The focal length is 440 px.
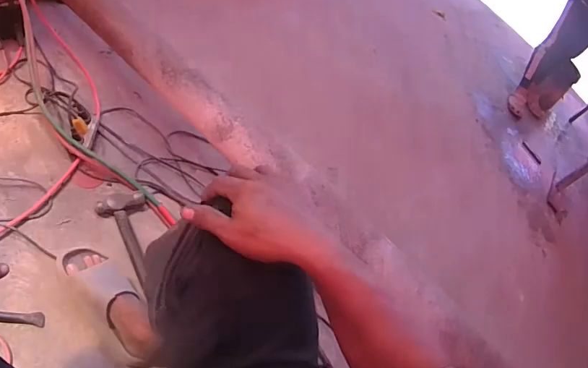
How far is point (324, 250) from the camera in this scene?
1.345ft

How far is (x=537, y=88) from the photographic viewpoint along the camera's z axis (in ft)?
7.602

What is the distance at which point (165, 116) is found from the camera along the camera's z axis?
1.207 m

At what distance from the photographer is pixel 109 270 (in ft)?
2.499

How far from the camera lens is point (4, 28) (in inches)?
39.01

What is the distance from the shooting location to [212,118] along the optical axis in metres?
0.949

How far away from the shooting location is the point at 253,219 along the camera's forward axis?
42.6 cm

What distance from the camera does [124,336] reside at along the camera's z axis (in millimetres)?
739

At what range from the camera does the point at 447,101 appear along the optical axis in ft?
6.346
